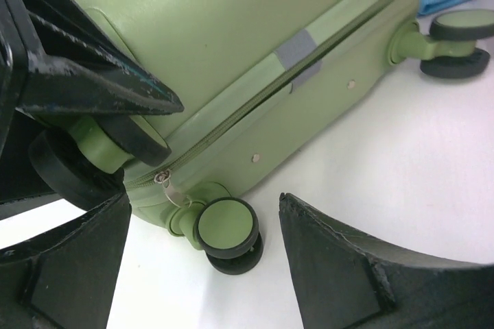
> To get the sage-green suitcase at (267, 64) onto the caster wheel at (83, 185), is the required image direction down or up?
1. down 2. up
1
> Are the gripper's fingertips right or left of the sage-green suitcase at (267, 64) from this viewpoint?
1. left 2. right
1
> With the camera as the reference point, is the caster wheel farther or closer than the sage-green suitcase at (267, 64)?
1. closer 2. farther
1
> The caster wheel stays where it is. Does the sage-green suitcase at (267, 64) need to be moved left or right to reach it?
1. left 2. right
1
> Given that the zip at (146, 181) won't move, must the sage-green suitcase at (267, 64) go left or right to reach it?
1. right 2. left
2
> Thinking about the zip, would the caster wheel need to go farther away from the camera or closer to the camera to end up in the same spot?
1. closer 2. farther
2
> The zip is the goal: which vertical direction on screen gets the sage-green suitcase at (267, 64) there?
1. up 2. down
2
